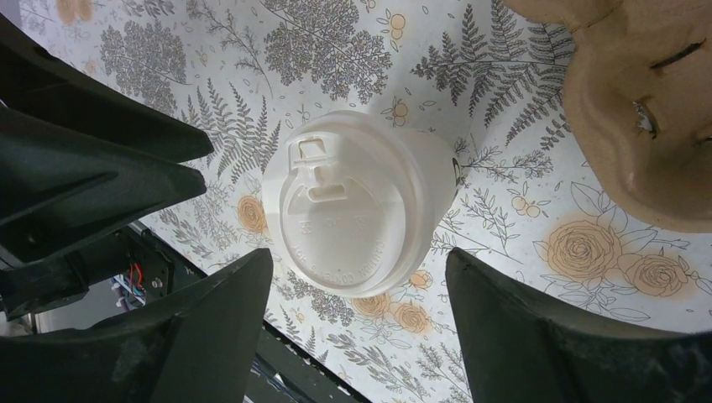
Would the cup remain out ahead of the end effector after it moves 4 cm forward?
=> no
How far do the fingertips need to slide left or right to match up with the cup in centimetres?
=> right: 0.1 cm
